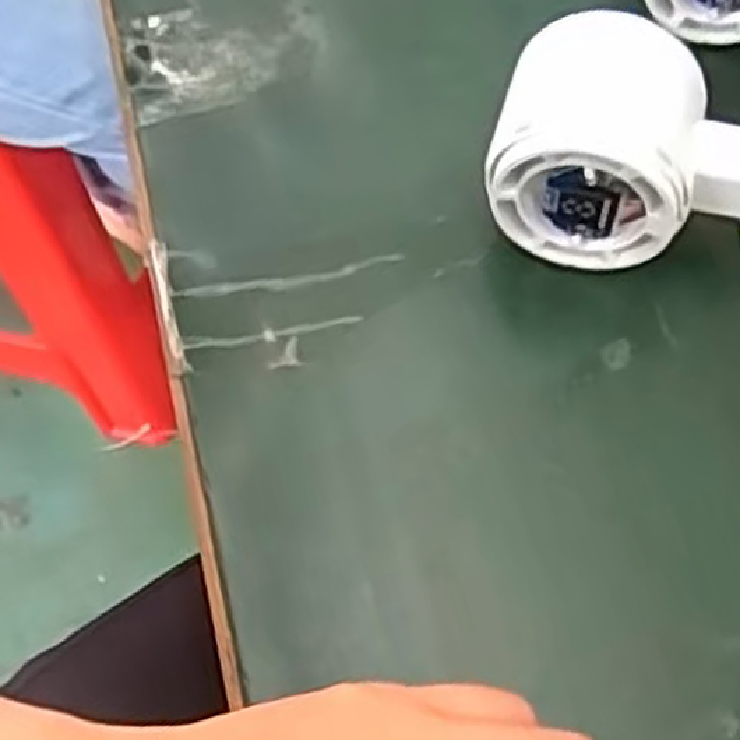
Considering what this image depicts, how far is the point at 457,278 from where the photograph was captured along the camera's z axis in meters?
0.338

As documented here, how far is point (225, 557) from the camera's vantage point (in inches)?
11.60

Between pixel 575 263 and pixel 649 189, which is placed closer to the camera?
pixel 649 189

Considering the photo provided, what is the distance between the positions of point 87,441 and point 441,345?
88.4 centimetres

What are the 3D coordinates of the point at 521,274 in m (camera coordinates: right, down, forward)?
(0.048, -0.030, 0.338)

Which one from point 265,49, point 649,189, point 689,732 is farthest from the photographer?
point 265,49

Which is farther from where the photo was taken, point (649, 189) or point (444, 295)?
point (444, 295)

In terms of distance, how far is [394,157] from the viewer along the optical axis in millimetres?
363

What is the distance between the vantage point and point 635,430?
1.027ft

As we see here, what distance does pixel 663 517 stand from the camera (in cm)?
30.2

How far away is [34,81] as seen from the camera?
646 millimetres

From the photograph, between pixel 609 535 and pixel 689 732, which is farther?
pixel 609 535

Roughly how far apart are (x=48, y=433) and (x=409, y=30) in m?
0.863

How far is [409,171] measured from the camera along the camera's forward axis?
0.358 meters

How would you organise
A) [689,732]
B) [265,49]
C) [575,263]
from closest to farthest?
[689,732] → [575,263] → [265,49]

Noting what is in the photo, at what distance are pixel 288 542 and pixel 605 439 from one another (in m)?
0.097

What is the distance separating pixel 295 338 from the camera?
32.8 centimetres

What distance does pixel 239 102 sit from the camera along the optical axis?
37.6 centimetres

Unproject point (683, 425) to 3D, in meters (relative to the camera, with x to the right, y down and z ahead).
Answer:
(0.094, 0.016, 0.314)

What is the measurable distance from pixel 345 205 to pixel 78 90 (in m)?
0.349

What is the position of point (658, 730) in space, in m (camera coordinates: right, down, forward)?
(0.077, 0.096, 0.272)

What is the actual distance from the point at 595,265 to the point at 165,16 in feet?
0.577

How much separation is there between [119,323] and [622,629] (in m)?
0.857
